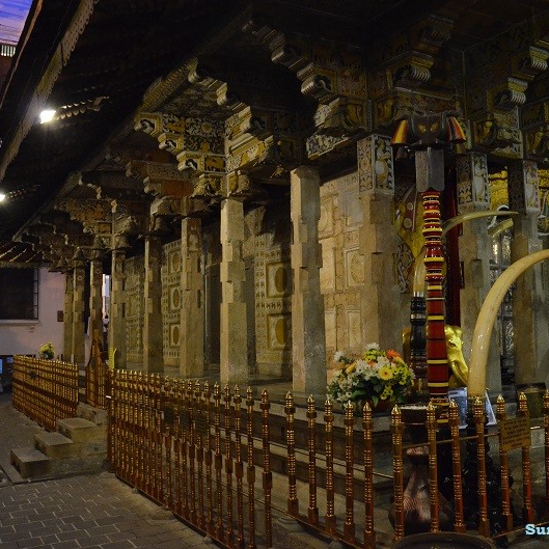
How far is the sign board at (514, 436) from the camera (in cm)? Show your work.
Opposite edges: (510, 418), (510, 451)
Actual span: about 22.1 cm
Span in pixels = 451 - 418 = 33 px
Focal length: about 600 px
Distance = focal length * actual span / span in pixels = 600 * 22.1 / 33 = 401.8 cm
